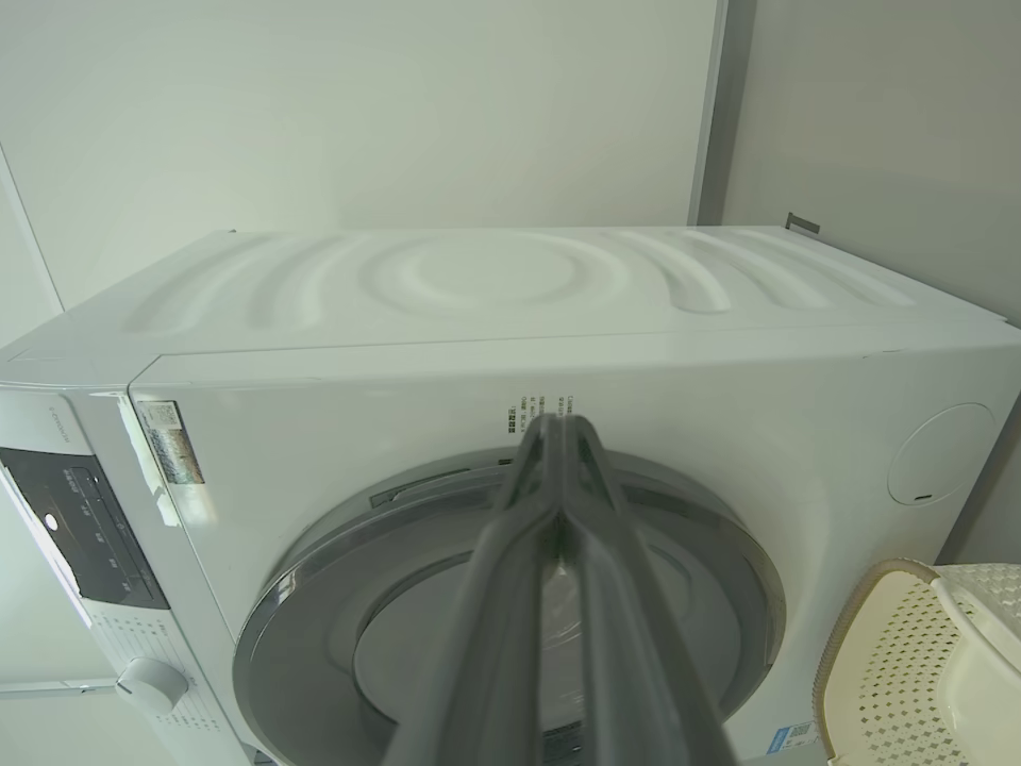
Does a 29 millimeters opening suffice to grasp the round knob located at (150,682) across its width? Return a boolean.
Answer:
false
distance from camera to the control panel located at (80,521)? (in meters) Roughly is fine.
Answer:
approx. 0.33 meters
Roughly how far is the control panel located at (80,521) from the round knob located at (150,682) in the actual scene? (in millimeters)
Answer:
approx. 149 millimeters
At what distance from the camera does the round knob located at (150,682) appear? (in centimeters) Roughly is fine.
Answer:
approx. 39 centimeters
